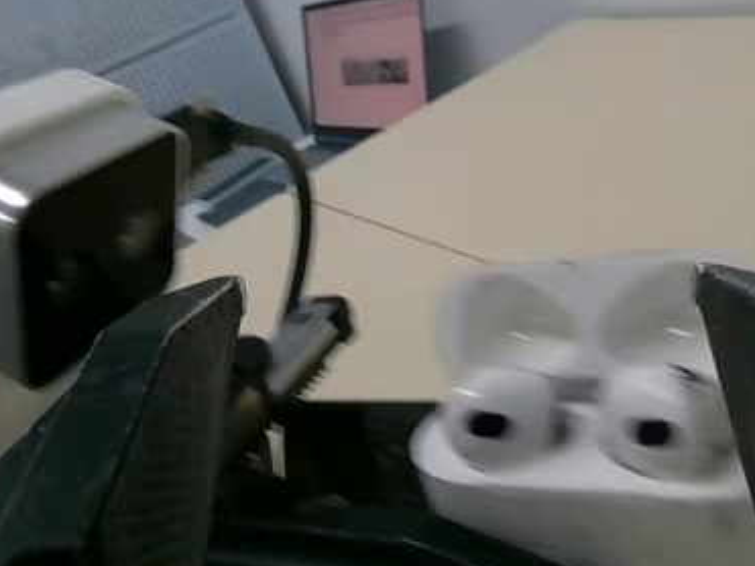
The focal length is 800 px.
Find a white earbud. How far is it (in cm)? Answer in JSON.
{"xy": [668, 430], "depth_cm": 10.2}
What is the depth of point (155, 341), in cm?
7.5
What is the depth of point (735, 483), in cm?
9.7
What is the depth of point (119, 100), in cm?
14.3
